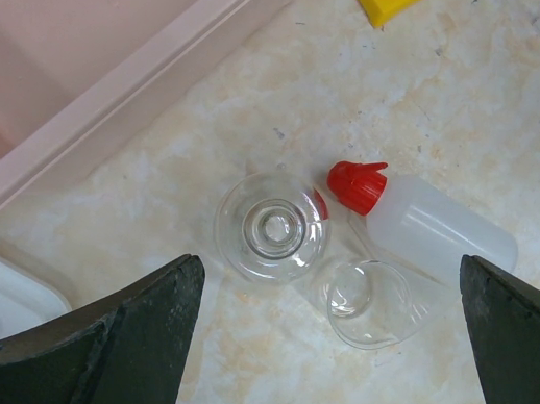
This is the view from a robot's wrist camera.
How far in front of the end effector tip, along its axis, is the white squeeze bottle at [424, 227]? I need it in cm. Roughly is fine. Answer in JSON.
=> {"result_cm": 12}
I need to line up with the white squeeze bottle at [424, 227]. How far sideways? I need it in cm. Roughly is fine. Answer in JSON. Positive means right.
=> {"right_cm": 7}
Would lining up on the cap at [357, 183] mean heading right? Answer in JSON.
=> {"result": true}
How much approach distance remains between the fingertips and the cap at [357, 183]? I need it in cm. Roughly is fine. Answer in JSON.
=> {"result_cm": 14}
